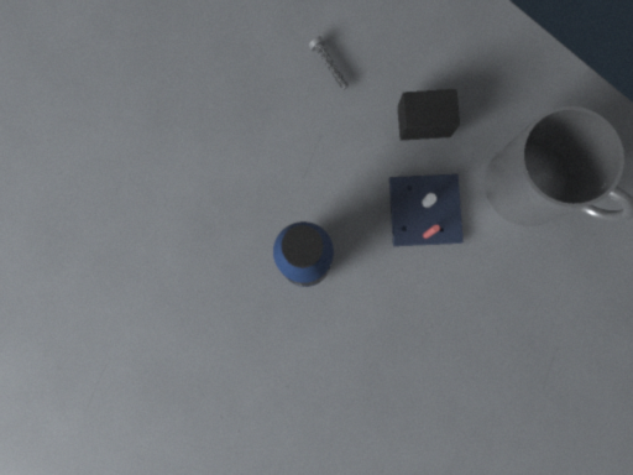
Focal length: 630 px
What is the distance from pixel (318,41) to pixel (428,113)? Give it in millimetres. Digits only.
127
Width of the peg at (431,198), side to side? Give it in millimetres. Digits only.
9
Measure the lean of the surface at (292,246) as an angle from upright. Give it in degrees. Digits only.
90
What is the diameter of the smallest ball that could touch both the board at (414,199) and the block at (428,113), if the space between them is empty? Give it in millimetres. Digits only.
36
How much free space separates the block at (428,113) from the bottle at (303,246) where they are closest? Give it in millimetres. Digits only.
121
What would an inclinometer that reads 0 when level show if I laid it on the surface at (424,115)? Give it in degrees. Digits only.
0
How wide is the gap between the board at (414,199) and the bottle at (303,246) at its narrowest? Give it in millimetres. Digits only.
58
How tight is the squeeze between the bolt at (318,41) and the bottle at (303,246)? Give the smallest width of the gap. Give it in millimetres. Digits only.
141
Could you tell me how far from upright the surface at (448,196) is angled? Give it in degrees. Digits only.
90
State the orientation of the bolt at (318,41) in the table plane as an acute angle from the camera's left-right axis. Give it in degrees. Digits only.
58
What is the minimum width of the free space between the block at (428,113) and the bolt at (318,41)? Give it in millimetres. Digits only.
49
